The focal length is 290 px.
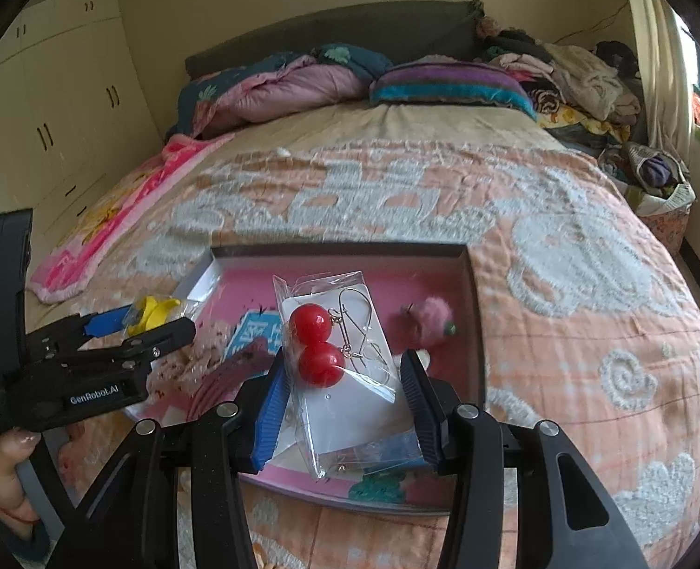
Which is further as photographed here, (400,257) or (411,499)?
(400,257)

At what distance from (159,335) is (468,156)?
1.820ft

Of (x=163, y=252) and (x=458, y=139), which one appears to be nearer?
(x=163, y=252)

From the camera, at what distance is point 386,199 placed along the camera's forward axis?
40.6cm

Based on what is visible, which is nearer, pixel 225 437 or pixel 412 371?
pixel 225 437

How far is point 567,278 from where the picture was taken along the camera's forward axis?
24.2 centimetres

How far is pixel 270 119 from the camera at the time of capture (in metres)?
1.06

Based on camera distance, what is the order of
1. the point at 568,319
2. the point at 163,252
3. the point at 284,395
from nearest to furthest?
the point at 284,395 < the point at 568,319 < the point at 163,252

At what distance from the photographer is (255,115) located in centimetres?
103.3

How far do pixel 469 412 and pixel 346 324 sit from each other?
0.221 feet

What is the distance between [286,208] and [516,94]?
0.97m

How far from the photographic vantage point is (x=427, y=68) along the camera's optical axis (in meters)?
0.80

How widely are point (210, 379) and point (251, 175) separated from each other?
1.558 feet

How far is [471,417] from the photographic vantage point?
69 mm

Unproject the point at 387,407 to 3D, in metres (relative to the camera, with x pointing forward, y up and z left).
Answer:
(0.102, -0.047, -0.014)

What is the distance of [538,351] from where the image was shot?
0.644 feet

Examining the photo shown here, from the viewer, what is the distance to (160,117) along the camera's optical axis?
1942mm

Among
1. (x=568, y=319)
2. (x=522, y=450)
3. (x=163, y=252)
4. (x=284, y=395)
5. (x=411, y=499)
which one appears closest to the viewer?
(x=522, y=450)

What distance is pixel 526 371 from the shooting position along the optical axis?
0.19 metres

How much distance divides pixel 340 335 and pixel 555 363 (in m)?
0.19

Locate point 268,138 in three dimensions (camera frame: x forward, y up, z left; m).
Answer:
(0.831, 0.485, 0.268)

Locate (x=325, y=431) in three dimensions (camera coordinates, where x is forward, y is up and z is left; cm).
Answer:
(9.8, -5.6, 0.9)

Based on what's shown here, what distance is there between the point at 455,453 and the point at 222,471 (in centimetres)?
5.9
